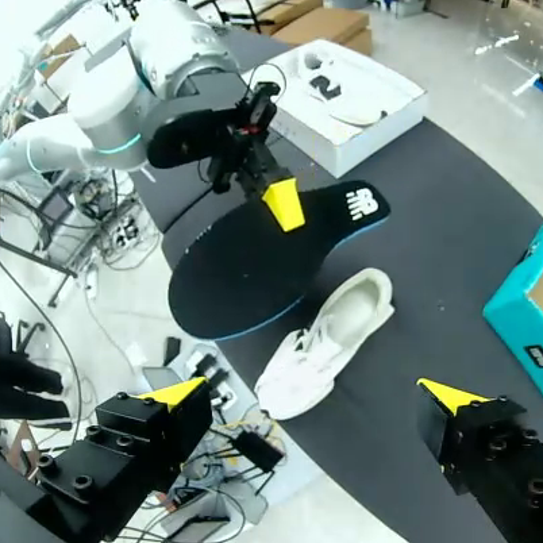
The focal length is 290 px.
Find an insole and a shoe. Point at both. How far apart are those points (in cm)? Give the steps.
Insole: at (247, 269), depth ≈ 20.2 cm
Shoe: at (299, 377), depth ≈ 40.0 cm
Gap across the image ≈ 14.9 cm
Depth gap = 40.0 - 20.2 = 19.8 cm
Total distance = √(gap across the image² + depth gap²) = √(14.9² + 19.8²) = 24.8 cm
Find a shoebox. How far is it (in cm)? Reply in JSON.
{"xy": [355, 139], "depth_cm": 49.1}
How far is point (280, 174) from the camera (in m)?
0.221
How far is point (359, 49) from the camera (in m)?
1.596
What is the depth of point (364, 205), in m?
0.294
